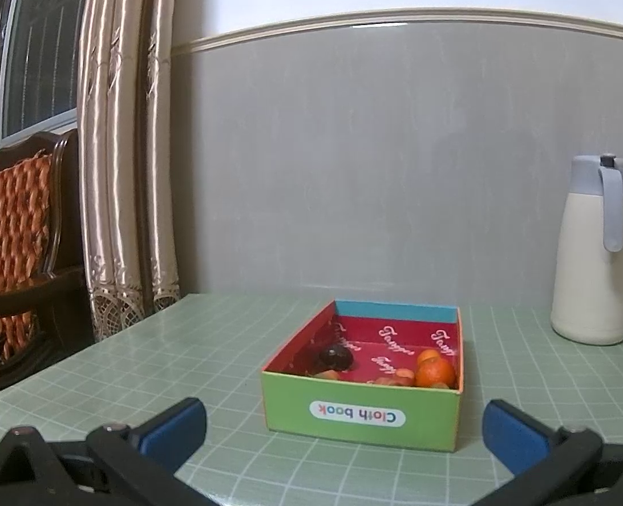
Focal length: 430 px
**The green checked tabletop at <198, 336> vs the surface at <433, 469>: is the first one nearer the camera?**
No

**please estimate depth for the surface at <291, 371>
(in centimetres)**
40.2cm

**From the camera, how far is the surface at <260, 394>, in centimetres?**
41.6cm

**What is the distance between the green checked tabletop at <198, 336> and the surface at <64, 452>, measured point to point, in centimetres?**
53.4cm

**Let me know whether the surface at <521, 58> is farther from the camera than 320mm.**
Yes

